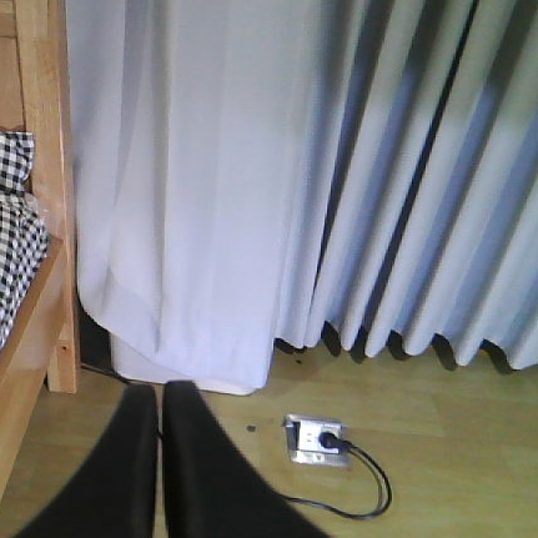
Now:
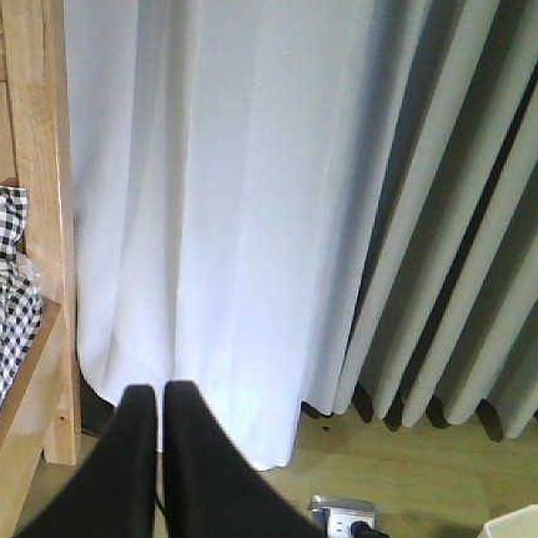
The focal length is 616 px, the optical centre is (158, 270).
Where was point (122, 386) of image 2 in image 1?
[117, 314]
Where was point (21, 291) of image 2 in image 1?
[30, 221]
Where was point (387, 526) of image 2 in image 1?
[352, 437]
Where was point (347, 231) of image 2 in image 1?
[312, 177]
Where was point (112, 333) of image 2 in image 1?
[108, 267]
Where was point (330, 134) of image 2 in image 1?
[292, 84]
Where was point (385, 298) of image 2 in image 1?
[346, 239]
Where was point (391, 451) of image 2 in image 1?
[356, 379]
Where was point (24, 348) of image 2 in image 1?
[33, 270]
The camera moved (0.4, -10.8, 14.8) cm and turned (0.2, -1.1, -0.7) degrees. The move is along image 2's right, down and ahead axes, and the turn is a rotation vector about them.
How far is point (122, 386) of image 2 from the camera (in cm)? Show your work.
In image 1: (117, 314)
Lens distortion: small
Without the rotation = (117, 314) rotated by (-0.2, 1.1, 0.7) degrees = (128, 316)
Parallax in y = 316 - 386 = -70 px
Pixels from centre = 316 - 270 = 46 px
Depth = (focal length × move down - pixels from centre × move ahead) / parallax = (616 × (-10.8) - 46 × 14.8) / (-70) = (-6652.8 - 680.8) / (-70) = -7333.6 / (-70) = 104.8 cm
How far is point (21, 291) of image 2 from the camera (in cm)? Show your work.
In image 1: (30, 221)
Lens distortion: small
Without the rotation = (30, 221) rotated by (-0.2, 1.1, 0.7) degrees = (43, 222)
Parallax in y = 222 - 291 = -69 px
Pixels from centre = 222 - 270 = -48 px
Depth = (focal length × move down - pixels from centre × move ahead) / parallax = (616 × (-10.8) - (-48) × 14.8) / (-69) = (-6652.8 - (-710.4)) / (-69) = -5942.4 / (-69) = 86.1 cm
